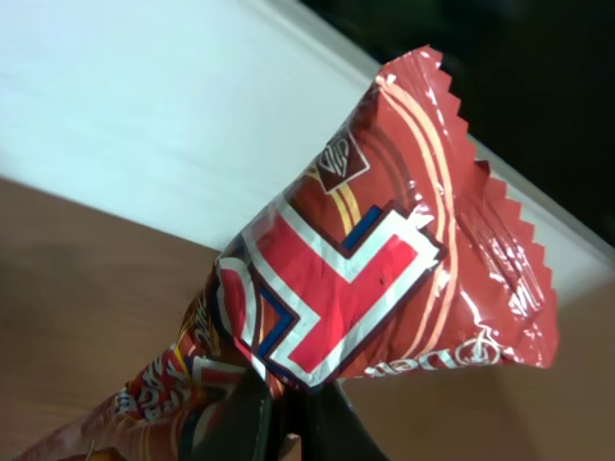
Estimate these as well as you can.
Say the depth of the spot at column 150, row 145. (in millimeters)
526 mm.

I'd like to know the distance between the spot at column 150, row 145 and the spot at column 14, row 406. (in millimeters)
326 mm.

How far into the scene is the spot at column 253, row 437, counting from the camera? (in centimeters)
6.1 cm.

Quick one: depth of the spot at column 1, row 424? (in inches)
14.3 in.

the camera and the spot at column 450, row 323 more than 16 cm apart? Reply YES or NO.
NO.

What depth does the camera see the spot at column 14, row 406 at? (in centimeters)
37.8 cm.

